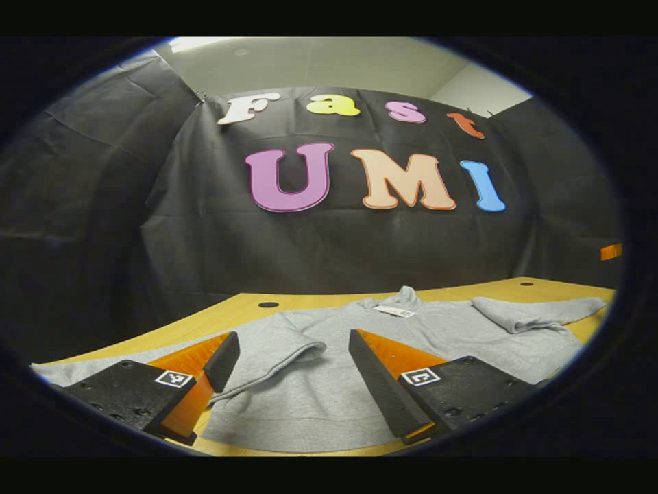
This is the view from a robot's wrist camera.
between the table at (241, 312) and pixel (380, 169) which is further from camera pixel (380, 169)
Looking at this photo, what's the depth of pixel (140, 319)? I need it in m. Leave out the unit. 0.496
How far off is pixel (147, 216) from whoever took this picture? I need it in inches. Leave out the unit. 22.6
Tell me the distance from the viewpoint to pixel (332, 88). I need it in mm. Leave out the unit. 805
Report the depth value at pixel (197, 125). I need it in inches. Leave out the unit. 27.2
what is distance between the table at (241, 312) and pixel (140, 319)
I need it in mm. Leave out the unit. 443
